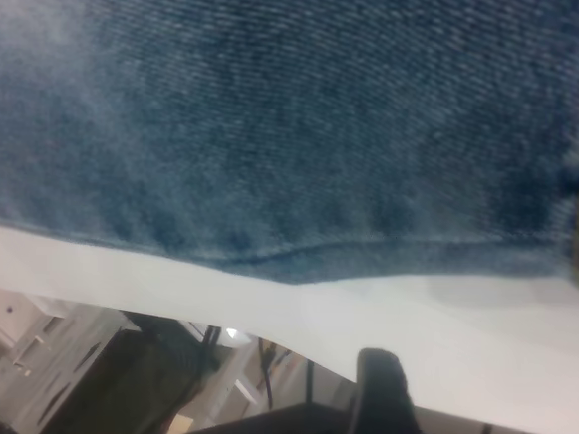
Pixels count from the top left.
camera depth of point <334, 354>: 7.2in
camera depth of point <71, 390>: 50.7in
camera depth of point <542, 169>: 3.4in
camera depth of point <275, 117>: 4.0in
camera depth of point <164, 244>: 5.4in
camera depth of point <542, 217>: 3.6in
